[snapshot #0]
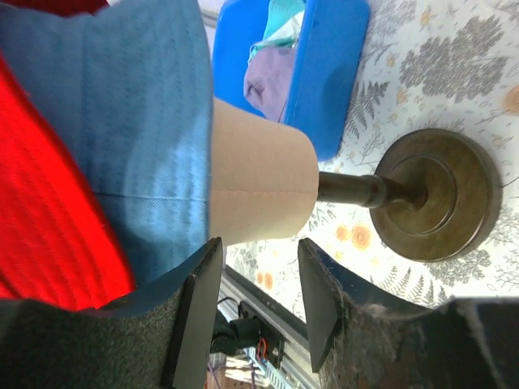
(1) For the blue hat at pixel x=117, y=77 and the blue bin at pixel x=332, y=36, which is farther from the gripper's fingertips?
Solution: the blue bin
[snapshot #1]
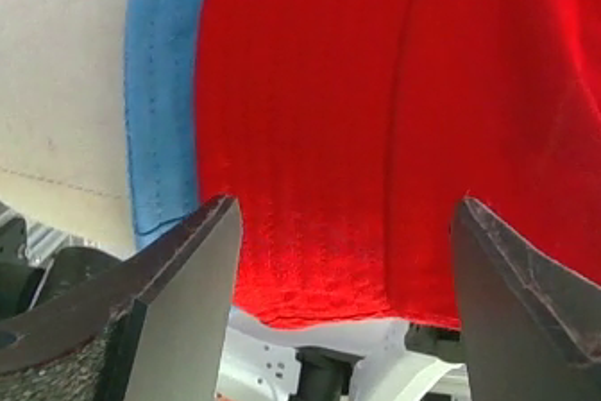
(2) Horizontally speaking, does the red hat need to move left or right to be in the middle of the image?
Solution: left
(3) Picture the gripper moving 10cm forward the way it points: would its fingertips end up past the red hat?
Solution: yes
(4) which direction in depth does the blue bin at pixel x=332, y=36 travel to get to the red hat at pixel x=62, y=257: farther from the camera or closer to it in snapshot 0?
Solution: closer
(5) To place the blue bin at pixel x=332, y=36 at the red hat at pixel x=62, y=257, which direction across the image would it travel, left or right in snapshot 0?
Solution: left
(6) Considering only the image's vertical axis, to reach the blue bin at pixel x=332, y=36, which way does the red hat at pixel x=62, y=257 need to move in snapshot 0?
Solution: up
